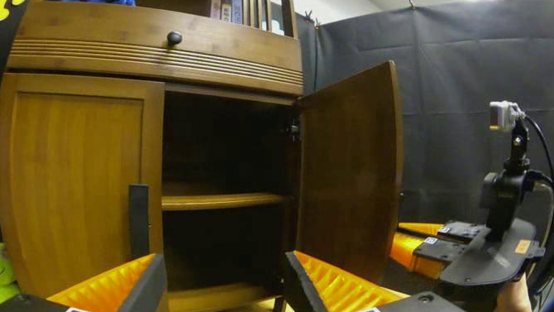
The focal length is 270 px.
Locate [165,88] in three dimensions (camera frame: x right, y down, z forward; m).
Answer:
(-0.188, -0.132, 0.410)

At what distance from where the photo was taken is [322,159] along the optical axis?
1.610 ft

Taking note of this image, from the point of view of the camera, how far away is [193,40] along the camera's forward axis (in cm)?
42.2

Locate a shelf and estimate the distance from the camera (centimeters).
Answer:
(222, 199), 49.2 centimeters

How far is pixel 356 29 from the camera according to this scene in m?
1.340

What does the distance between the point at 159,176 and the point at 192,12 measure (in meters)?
0.742

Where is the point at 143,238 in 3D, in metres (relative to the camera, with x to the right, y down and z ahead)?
(-0.202, 0.155, 0.361)

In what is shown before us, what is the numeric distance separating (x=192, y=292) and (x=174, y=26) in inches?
26.14

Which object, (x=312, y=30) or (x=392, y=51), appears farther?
(x=312, y=30)

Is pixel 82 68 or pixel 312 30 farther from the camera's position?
pixel 312 30

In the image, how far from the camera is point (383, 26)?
4.065 ft

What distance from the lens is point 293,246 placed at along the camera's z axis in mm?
558

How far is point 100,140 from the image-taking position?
34.4 cm

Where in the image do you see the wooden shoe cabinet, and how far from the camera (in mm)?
(159, 50), 388 mm

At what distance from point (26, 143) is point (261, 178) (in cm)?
55.0

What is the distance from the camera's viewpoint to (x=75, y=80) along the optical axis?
0.309m

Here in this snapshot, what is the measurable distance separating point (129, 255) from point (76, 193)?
15.2 cm

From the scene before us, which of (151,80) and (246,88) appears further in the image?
(246,88)

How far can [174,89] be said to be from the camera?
419 mm
